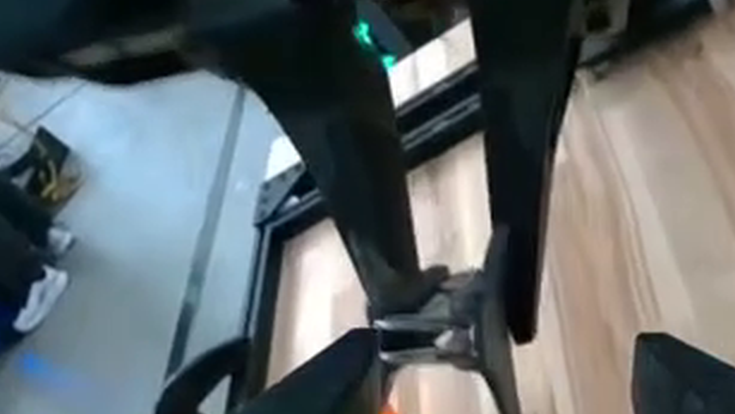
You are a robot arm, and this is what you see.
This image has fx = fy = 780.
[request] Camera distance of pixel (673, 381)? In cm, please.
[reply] Maybe 8.6 cm.
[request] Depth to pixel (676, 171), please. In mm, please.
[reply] Close to 479 mm.
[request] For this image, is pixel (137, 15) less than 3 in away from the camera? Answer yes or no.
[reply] no
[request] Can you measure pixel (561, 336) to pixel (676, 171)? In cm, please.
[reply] roughly 13.2 cm
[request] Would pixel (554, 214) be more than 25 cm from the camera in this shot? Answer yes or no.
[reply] yes
